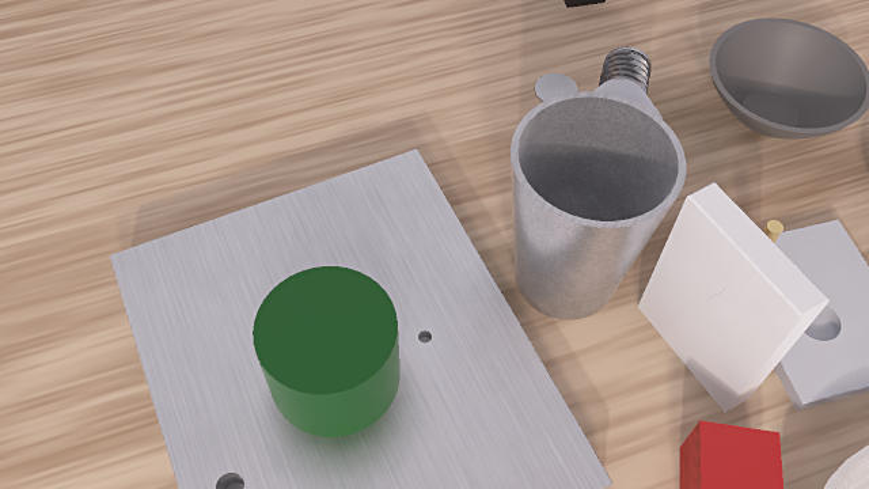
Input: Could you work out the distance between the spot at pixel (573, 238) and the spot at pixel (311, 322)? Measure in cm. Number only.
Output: 10.6
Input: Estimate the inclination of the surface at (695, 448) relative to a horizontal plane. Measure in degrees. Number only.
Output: 88
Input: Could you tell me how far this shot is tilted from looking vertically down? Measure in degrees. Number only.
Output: 33
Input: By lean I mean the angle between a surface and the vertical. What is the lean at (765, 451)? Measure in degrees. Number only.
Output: 90
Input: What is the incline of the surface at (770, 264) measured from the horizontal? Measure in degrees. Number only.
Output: 0
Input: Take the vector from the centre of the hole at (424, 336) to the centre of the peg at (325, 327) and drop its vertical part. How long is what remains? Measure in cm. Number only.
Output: 4.2
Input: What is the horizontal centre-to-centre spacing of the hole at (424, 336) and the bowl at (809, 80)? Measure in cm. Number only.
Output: 24.6
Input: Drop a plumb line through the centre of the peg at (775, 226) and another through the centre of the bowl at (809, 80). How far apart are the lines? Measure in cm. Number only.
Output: 10.5
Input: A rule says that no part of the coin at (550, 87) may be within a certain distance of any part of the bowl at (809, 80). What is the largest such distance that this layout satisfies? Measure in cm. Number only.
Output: 7.2
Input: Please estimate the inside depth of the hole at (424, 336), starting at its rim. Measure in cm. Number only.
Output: 0.6
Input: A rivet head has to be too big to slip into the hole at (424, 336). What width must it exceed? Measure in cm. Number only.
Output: 0.6
